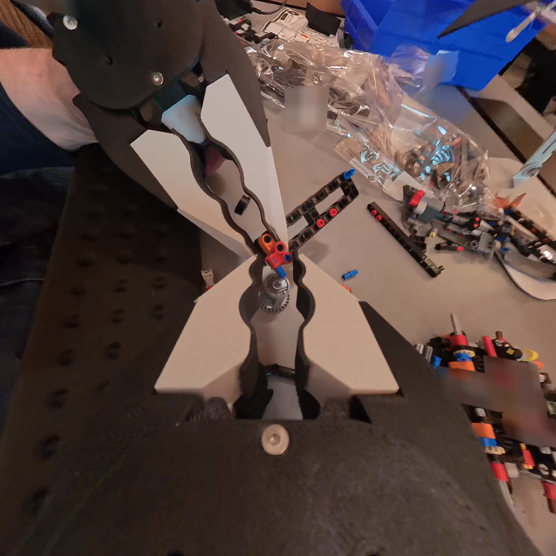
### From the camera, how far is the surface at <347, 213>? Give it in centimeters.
25.8cm.

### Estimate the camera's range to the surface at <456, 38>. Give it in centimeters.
39.6cm.

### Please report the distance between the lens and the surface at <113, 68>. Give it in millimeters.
117mm.

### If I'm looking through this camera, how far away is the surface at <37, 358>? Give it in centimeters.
13.2cm.

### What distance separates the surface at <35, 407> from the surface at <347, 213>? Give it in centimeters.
28.2cm.

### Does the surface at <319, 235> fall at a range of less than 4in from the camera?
No.

